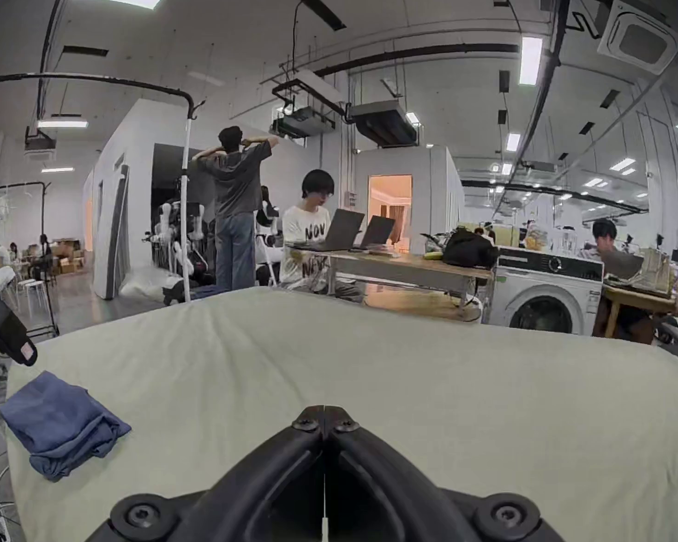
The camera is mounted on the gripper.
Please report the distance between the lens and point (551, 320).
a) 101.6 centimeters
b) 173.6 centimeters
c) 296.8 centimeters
a)
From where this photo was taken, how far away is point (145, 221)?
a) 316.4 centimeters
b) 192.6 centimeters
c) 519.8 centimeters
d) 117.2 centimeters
a)
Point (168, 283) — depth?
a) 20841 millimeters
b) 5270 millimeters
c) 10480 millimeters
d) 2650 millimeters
d)
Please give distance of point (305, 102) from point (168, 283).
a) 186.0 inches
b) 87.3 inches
a)
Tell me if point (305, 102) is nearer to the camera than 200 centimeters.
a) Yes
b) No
b)
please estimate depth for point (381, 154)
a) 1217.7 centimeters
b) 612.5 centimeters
b)
